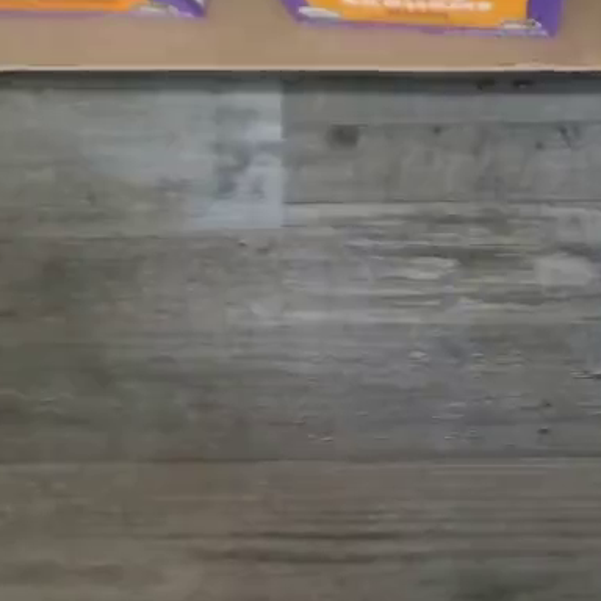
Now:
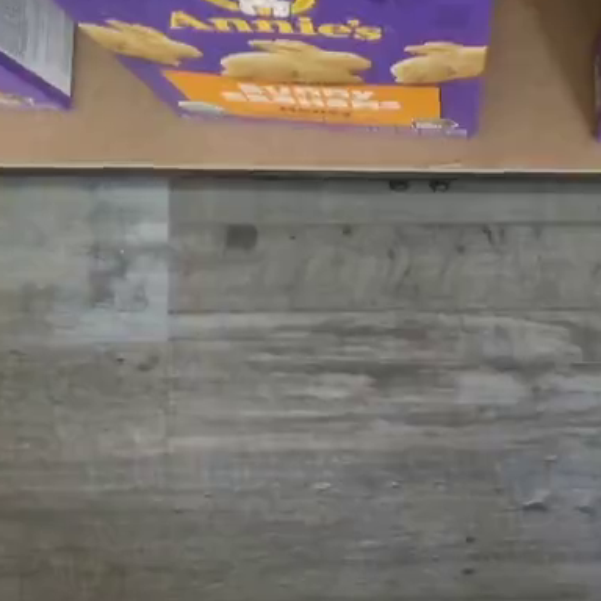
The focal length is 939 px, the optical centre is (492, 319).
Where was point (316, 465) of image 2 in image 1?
[412, 337]
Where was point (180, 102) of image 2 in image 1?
[301, 8]
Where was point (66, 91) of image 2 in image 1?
[200, 0]
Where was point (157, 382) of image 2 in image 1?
[273, 263]
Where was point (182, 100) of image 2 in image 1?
[302, 6]
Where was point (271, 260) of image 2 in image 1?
[370, 156]
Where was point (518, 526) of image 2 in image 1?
[589, 392]
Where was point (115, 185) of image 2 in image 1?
[234, 89]
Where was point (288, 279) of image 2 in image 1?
[386, 173]
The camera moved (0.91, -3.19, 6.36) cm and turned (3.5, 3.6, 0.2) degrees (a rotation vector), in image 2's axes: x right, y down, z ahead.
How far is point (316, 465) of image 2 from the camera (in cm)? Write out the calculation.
Same point in image 1: (412, 337)
Lens distortion: small
Corrected for the turn = (412, 337) rotated by (-3.5, -3.6, -0.2) degrees = (352, 395)
Disparity in y = 395 - 465 = -70 px
Pixels from centre = 395 - 319 = 76 px
Depth = (focal length × move down - pixels from centre × move ahead) / disparity = (939 × (-3.19) - 76 × 6.36) / (-70) = (-2995.41 - 483.36) / (-70) = -3478.77 / (-70) = 49.7 cm
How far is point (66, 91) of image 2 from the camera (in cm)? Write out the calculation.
Same point in image 1: (200, 0)
Lens distortion: small
Corrected for the turn = (200, 0) rotated by (-3.5, -3.6, -0.2) degrees = (139, 58)
Disparity in x = 139 - 66 = 73 px
Pixels from centre = 139 - 492 = -353 px
Depth = (focal length × move right - pixels from centre × move ahead) / disparity = (939 × 0.91 - (-353) × 6.36) / 73 = (854.49 - (-2245.08)) / 73 = 3099.57 / 73 = 42.5 cm
